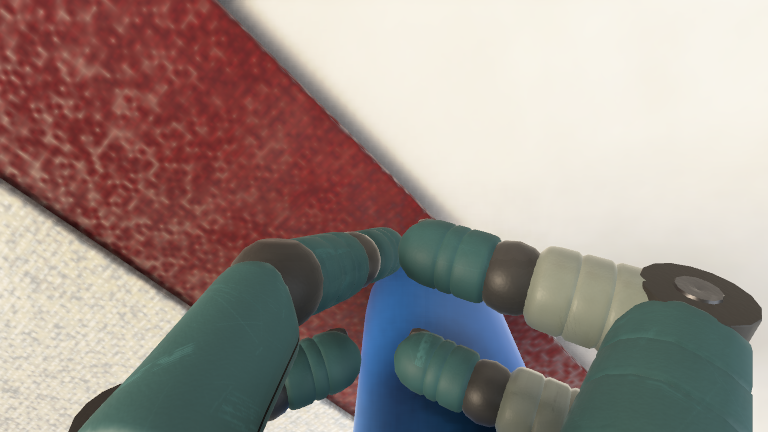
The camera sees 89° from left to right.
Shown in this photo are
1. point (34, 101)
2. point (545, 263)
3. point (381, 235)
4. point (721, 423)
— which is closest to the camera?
point (721, 423)

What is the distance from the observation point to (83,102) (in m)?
0.153

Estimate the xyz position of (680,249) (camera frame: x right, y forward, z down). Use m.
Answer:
(0.146, 0.192, 0.016)

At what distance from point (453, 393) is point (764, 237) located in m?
0.192

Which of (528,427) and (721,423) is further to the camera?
(528,427)

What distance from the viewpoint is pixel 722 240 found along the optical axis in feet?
0.623

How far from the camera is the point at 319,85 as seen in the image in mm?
158

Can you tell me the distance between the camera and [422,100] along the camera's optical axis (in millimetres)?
160

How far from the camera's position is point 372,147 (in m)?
0.169

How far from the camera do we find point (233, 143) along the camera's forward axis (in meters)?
0.160

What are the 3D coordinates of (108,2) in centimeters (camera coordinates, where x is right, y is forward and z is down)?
(-9.6, 13.7, -7.5)

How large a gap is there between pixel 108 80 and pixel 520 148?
0.547ft

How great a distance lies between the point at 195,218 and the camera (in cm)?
17.5

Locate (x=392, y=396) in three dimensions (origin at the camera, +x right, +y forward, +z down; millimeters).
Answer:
(3, 119, 55)

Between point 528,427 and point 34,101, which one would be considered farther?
point 34,101

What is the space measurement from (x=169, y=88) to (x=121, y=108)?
0.072ft

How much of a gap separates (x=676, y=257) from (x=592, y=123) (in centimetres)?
8.8

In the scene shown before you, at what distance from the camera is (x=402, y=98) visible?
0.525 feet

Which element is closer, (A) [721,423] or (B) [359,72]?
(A) [721,423]

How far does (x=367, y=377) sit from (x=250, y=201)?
8.9cm

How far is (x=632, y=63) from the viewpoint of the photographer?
15.4 centimetres

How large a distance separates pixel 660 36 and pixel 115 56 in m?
0.205

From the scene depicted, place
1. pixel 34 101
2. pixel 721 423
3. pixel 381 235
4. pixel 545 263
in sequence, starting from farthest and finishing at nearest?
pixel 34 101
pixel 381 235
pixel 545 263
pixel 721 423
